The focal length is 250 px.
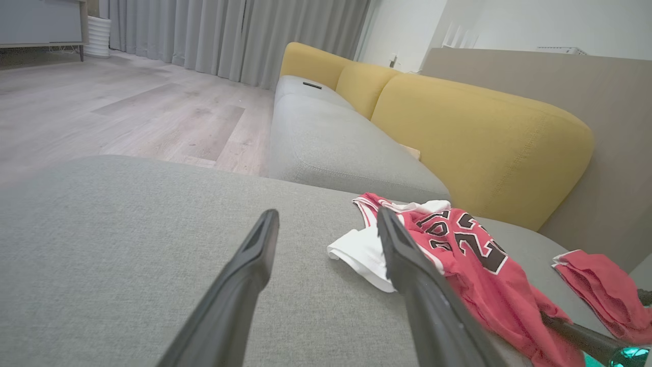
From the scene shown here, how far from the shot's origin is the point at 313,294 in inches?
9.51

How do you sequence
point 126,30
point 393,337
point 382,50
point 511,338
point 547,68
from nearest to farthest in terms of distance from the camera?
1. point 393,337
2. point 511,338
3. point 547,68
4. point 382,50
5. point 126,30

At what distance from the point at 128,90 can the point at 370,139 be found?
6.168 ft

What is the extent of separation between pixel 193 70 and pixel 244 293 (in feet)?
12.750

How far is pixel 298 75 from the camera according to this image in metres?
2.720

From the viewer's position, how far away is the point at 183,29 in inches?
117.34

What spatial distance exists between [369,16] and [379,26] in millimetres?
540

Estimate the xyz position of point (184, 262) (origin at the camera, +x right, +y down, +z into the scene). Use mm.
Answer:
(-134, 64, 233)

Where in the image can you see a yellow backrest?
(478, 132)

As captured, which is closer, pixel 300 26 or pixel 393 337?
pixel 393 337

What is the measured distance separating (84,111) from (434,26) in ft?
7.290

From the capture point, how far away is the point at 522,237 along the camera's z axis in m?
0.561

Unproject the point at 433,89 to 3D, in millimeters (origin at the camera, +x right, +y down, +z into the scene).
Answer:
(493, -484, 1134)

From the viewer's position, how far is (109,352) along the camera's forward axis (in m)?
0.158

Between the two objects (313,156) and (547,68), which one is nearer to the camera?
(313,156)

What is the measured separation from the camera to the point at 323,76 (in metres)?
2.708

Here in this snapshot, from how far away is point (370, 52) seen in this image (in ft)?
9.334

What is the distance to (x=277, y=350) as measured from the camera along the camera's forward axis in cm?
19.1
